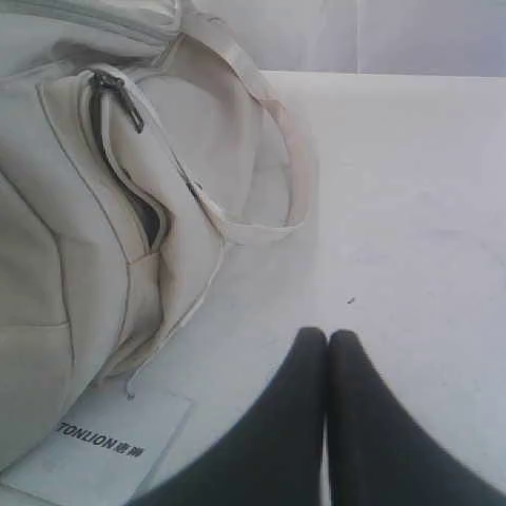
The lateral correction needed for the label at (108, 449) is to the left.
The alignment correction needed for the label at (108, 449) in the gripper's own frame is 11.1cm left and 12.7cm down.
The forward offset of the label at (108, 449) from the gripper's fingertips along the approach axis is 11.3cm.
